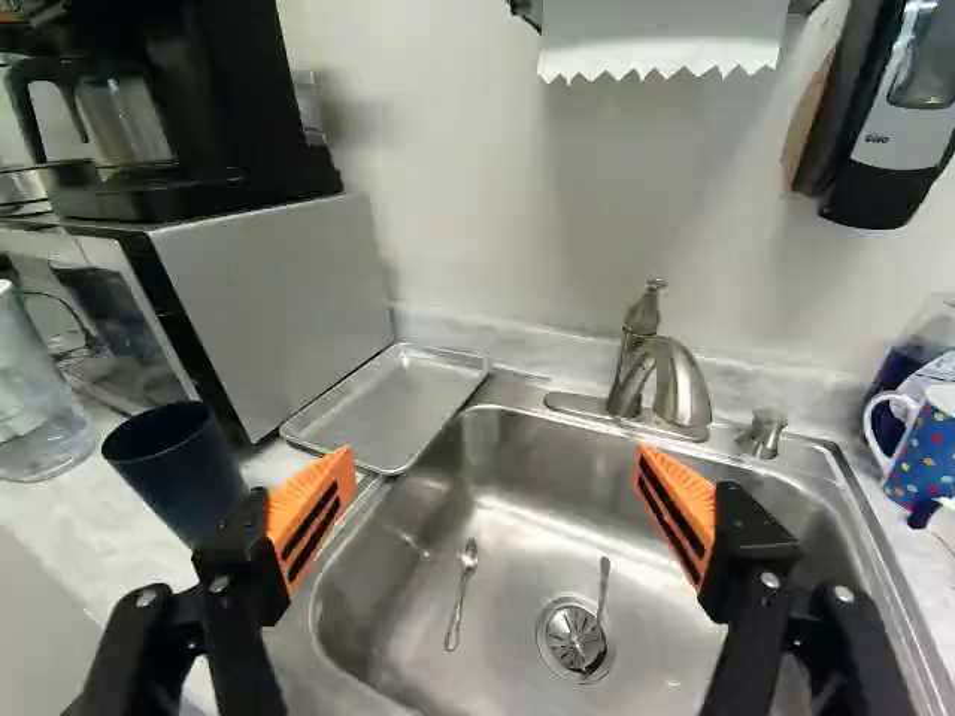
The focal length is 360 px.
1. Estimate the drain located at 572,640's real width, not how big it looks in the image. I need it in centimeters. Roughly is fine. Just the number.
10
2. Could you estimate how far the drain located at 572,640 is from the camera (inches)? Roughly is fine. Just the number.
20
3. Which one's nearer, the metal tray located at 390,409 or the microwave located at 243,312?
microwave
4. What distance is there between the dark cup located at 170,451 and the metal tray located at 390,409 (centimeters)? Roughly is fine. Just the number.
33
